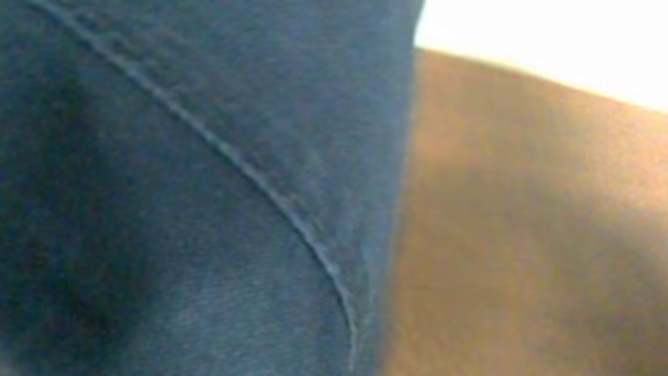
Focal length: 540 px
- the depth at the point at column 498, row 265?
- 39.9 centimetres
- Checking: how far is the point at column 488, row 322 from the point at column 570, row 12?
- 29.5 centimetres
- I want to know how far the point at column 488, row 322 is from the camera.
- 37.0 centimetres
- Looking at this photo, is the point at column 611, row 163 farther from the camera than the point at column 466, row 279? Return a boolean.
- true
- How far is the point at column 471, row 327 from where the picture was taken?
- 36.5 centimetres
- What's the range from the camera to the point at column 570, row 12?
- 49.6 centimetres
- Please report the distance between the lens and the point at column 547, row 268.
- 41.1 centimetres
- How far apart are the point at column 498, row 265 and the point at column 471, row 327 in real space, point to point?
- 5.7 centimetres
